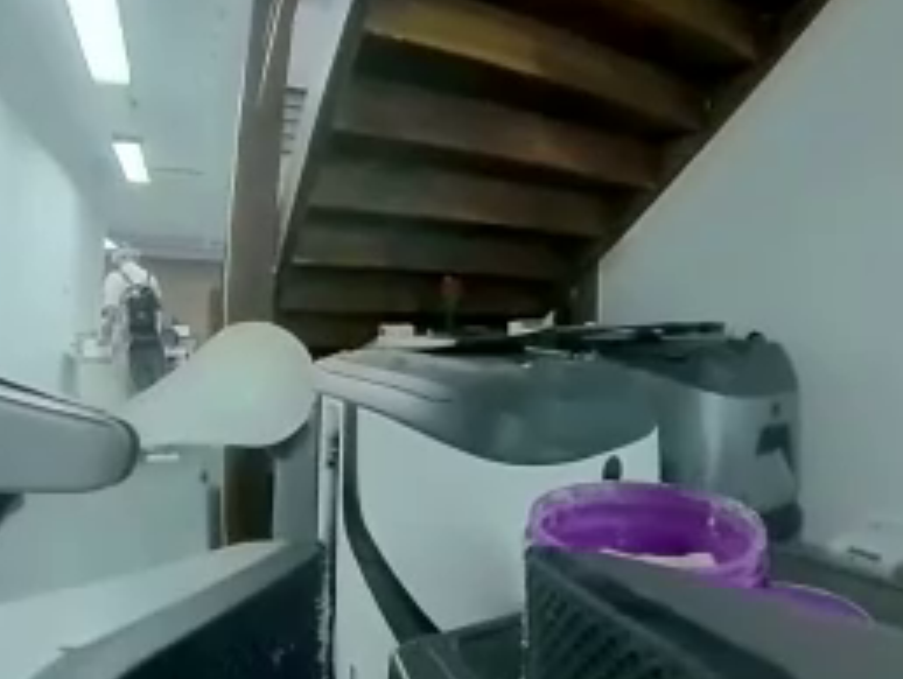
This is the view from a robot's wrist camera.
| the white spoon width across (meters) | 0.06 |
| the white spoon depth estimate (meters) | 0.19 |
